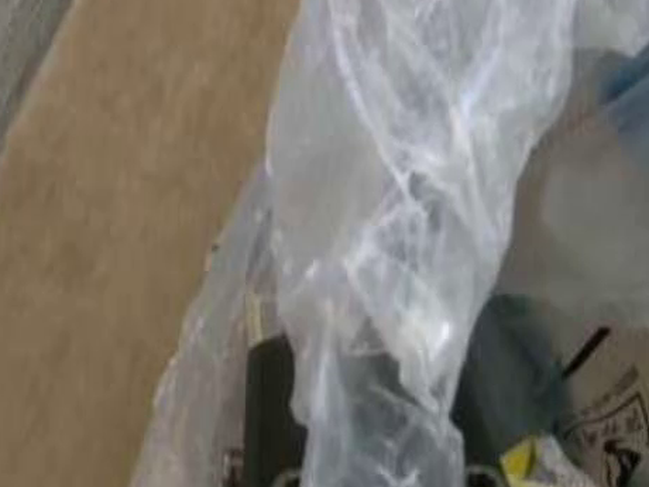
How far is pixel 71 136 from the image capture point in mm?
531

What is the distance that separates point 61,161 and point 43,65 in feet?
0.236

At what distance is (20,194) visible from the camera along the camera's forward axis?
1.632 feet

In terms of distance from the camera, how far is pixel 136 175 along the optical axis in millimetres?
537

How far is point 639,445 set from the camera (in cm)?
24.5

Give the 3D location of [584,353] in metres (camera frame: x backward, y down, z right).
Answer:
(-0.243, 0.029, 0.090)

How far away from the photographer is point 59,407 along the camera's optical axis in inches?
17.43

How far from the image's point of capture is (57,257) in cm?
48.6

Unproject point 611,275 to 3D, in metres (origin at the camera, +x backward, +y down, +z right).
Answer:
(-0.226, 0.008, 0.091)

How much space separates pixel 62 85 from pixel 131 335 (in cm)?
17.4

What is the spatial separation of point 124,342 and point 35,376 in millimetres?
63

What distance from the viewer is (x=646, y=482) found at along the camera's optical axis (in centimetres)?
24.5

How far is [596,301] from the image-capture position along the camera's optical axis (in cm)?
23.3

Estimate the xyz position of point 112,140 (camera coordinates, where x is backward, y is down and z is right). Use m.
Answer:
(-0.543, -0.060, -0.168)

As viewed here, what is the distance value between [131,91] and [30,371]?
204 millimetres

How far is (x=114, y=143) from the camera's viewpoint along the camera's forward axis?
1.779ft
